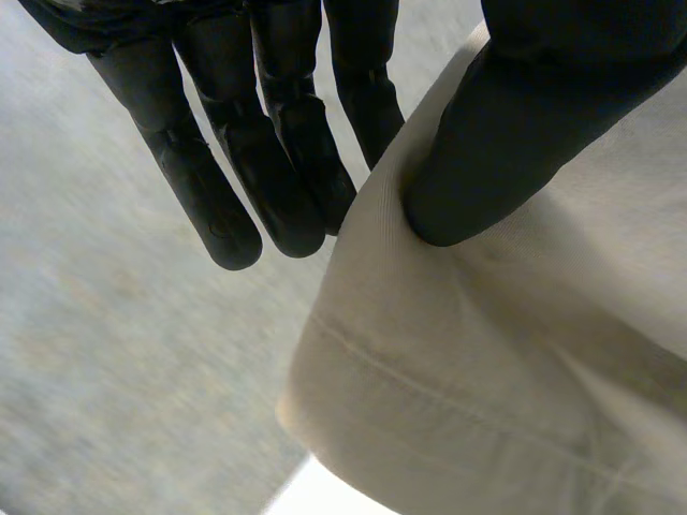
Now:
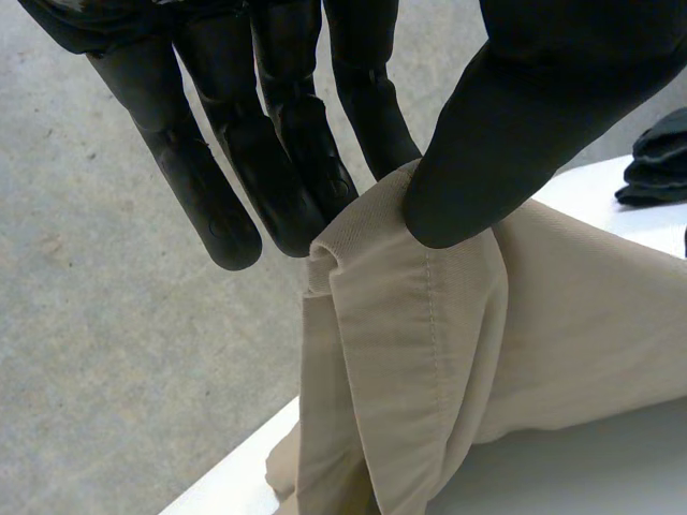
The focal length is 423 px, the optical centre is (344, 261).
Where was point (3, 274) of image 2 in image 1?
[88, 313]
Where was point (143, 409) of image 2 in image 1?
[232, 416]
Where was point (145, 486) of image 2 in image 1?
[248, 487]
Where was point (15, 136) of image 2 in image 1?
[73, 185]
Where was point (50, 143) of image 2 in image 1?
[104, 185]
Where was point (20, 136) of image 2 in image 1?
[78, 185]
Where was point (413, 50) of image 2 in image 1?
[421, 25]
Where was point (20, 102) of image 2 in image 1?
[72, 153]
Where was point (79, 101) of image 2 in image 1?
[122, 141]
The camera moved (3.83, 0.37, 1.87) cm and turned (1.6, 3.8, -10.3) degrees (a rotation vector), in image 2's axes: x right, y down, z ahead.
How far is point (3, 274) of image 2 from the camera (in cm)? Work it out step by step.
Same point in image 1: (88, 313)
Lens distortion: small
With the camera's turn undone = (88, 313) rotated by (-1.6, -3.8, 10.3) degrees = (41, 276)
Shift in x = 41 − 3 = 38 px
Pixels from centre = 41 − 344 = -303 px
Depth = (focal length × move right − pixels from centre × move ahead) ÷ shift = (423 × 3.83 − (-303) × 1.87) ÷ 38 = (1620.09 − (-566.61)) ÷ 38 = 2186.7 ÷ 38 = 57.5 cm
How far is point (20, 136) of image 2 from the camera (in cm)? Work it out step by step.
Same point in image 1: (78, 185)
Lens distortion: small
With the camera's turn undone = (78, 185) rotated by (-1.6, -3.8, 10.3) degrees = (57, 143)
Shift in x = 57 − 20 = 37 px
Pixels from centre = 57 − 344 = -287 px
Depth = (focal length × move right − pixels from centre × move ahead) ÷ shift = (423 × 3.83 − (-287) × 1.87) ÷ 37 = (1620.09 − (-536.69)) ÷ 37 = 2156.78 ÷ 37 = 58.3 cm
